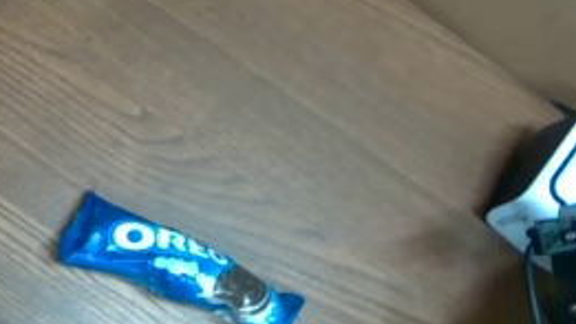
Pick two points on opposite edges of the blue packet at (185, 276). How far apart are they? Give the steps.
Physical size ≈ 4.2 cm
Opposite edges: (175, 299), (200, 245)
Size in pixels = √((200 - 175)² + (299 - 245)²) = 60 px
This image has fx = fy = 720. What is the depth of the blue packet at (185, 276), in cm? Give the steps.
Depth = focal length · physical size / size in pixels = 720 · 4.2 / 60 = 50.4 cm
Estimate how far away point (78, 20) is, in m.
0.596
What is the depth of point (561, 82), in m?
0.699
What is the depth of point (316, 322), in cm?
57.6
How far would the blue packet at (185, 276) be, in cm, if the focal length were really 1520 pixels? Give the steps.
Depth = focal length · physical size / size in pixels = 1520 · 4.2 / 60 = 106.4 cm
